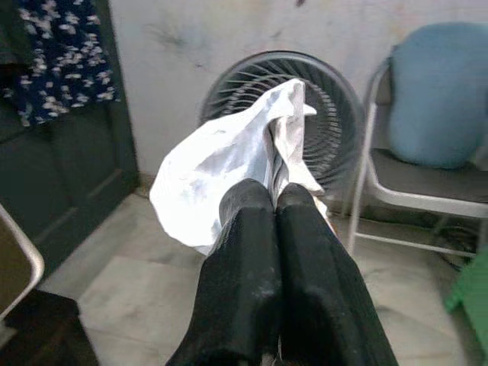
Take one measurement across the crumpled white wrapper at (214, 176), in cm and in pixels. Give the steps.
Real size ≈ 5.9 cm
Endpoints: (149, 197), (302, 150)
Size in the image = sqrt((302 - 149)^2 + (197 - 150)^2) = 160 px
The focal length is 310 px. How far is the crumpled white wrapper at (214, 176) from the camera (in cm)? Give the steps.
Depth = focal length * real size / size in the image = 310 * 5.9 / 160 = 11.4 cm
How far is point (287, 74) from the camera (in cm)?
47.0
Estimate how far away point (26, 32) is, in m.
0.809
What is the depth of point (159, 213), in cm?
11.0
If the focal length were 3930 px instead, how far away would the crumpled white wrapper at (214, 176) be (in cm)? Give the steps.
Depth = focal length * real size / size in the image = 3930 * 5.9 / 160 = 144.9 cm
